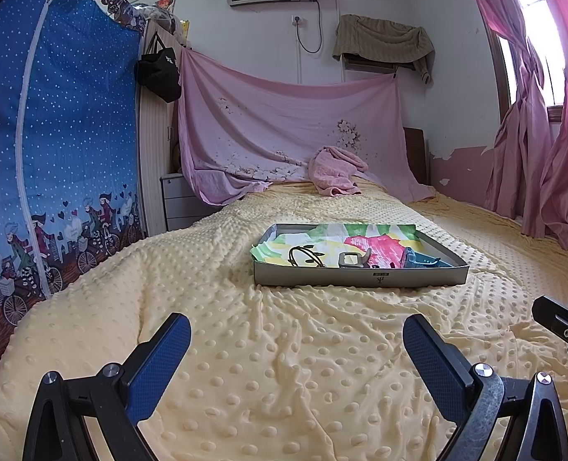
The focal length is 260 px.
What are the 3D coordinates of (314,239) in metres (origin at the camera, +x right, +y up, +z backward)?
(0.067, -0.021, -0.567)

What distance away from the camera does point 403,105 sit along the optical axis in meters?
1.73

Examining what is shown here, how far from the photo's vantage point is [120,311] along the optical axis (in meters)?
0.21

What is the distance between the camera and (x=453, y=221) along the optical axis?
97.5 centimetres

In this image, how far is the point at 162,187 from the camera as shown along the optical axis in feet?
4.90

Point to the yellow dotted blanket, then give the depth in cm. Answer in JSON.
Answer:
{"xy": [301, 369], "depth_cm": 20.6}

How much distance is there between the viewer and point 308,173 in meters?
1.50

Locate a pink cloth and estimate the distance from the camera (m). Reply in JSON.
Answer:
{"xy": [337, 172], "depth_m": 1.375}

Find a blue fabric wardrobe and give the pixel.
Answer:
(52, 162)

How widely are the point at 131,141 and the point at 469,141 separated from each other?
192.6 centimetres

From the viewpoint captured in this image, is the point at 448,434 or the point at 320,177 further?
the point at 320,177

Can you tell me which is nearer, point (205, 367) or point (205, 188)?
point (205, 367)

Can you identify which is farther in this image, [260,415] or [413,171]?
[413,171]

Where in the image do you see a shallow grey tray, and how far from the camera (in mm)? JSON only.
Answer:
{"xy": [359, 277], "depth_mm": 343}

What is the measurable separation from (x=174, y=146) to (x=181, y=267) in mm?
1482

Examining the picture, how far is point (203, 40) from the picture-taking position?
5.411 feet

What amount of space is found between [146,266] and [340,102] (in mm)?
1826

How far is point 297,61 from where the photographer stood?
5.575 feet

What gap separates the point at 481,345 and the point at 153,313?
361 mm

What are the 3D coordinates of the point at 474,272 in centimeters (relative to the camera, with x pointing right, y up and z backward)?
(35.6, -7.5, -37.9)

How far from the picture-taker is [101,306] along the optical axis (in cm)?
19.3
